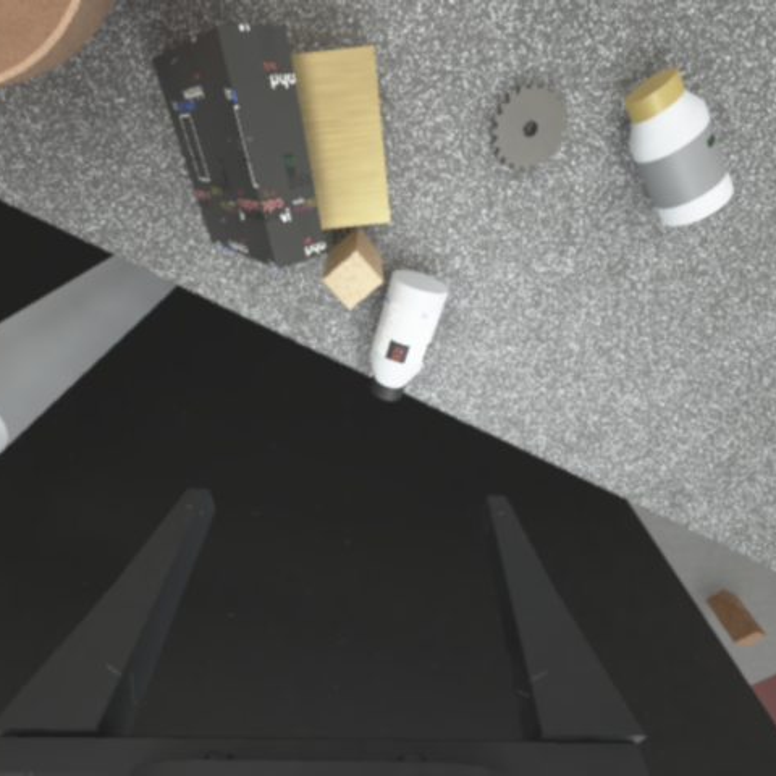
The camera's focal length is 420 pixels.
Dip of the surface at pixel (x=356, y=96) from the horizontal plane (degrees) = 0
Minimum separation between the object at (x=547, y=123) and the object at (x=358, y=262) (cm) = 10.5
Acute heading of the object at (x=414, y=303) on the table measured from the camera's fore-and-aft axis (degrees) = 19
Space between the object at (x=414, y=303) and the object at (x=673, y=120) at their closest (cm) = 14.9
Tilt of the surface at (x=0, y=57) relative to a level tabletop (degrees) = 64
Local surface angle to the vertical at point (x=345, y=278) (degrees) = 90
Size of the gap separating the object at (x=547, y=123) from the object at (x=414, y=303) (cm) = 9.0
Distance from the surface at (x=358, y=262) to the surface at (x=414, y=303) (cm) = 5.7
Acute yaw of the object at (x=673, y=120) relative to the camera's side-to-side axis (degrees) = 50
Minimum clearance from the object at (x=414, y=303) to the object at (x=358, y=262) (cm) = 1.2
